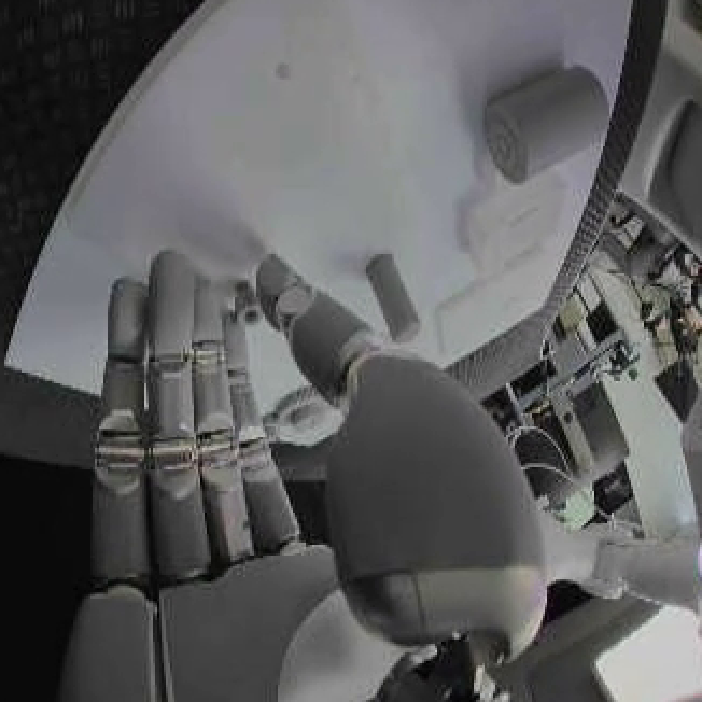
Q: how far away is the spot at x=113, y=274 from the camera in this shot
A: Its depth is about 4 inches.
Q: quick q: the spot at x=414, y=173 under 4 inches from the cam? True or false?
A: false
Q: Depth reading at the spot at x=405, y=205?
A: I'd say 6 inches.
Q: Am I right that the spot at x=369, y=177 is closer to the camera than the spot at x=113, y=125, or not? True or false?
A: false
